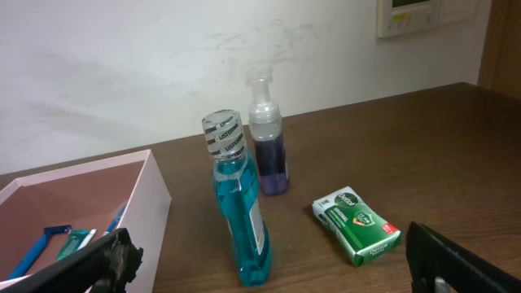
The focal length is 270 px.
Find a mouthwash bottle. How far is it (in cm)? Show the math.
Position in the image: (234, 174)
Opposite edges: (217, 202), (257, 194)
Size in the image = √((257 − 217)² + (202 − 194)²) = 41 px
Physical size ≈ 3.5 cm
Distance from the camera = focal length × physical size / size in the image = 270 × 3.5 / 41 = 23.0 cm
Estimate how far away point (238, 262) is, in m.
0.257
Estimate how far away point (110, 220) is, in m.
0.394
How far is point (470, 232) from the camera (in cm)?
28.2
